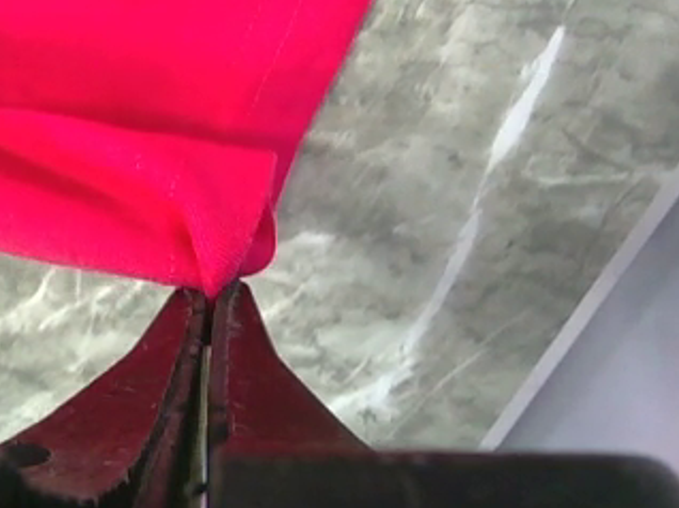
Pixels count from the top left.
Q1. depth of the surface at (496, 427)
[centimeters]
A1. 22.3 centimeters, roughly.

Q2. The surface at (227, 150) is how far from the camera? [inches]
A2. Somewhere near 6.7 inches.

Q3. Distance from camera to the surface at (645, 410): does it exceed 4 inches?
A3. Yes

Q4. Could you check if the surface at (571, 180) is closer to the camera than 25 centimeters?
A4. Yes

